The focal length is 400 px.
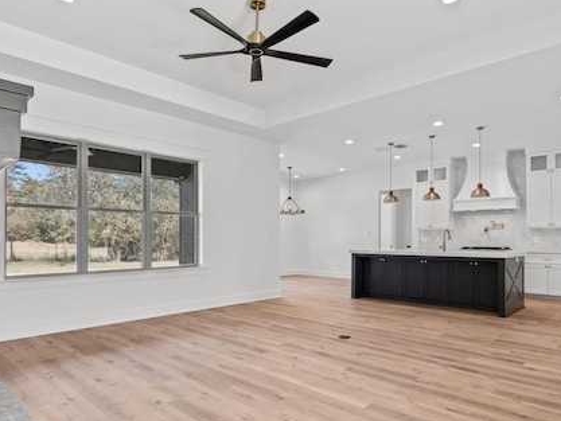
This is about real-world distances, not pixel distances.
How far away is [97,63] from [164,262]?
2777 mm

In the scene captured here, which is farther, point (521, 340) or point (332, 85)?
point (332, 85)

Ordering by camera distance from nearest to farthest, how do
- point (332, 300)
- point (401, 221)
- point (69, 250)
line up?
point (69, 250) → point (332, 300) → point (401, 221)

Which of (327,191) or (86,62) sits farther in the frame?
(327,191)

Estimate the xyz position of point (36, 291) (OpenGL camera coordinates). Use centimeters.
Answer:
(-279, -93, -455)

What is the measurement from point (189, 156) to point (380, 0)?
11.7 ft

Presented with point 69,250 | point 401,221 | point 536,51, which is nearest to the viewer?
point 536,51

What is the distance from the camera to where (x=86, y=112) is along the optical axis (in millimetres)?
5074

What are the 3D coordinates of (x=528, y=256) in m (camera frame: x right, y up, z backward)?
(4.92, -0.92, -8.04)

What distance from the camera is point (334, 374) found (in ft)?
10.5

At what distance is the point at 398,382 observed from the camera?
3022 mm

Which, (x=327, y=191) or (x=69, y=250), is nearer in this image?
(x=69, y=250)

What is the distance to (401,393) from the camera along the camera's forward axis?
111 inches

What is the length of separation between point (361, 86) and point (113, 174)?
3.47m

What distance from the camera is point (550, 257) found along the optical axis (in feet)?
25.4

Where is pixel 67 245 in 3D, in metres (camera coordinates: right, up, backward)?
(-2.63, -0.44, -4.93)

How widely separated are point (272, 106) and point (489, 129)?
3.69 meters

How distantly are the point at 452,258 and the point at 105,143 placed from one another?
5.33 meters

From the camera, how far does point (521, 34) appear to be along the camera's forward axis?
4070 mm

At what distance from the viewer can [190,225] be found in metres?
6.31

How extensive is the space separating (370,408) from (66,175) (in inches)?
172

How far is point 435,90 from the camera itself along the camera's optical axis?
499cm

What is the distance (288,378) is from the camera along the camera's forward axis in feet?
10.2
